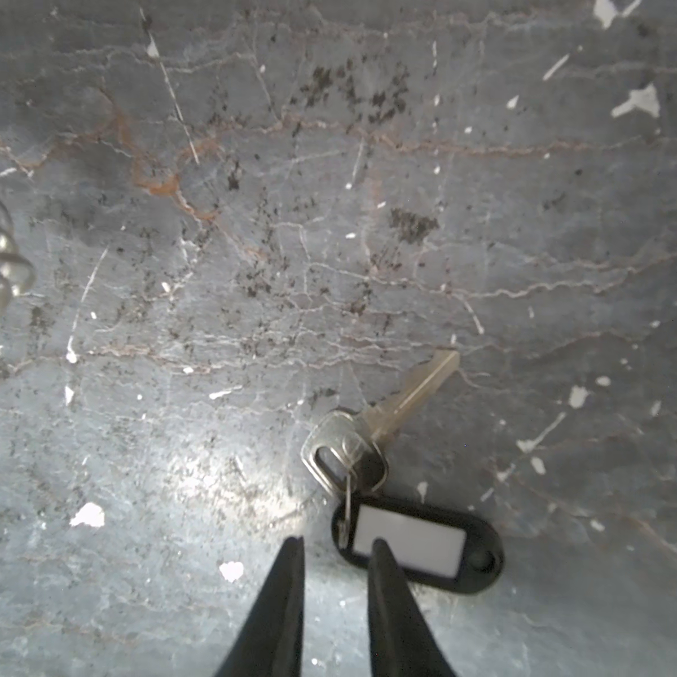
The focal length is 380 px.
<question>how far left right up down to get on the silver key at (403, 398)
[inches] Number only. Use signs: + is right and down.</question>
<answer>(+0.7, -1.0)</answer>
<question>How much space is there between your fingertips and the keys at (416, 545) (inches)? Number only.</question>
<answer>1.0</answer>
<question>How much does the wrist need to advance for the fingertips to be even with the silver key at (403, 398) (inches)? Number only.</question>
<answer>1.1</answer>
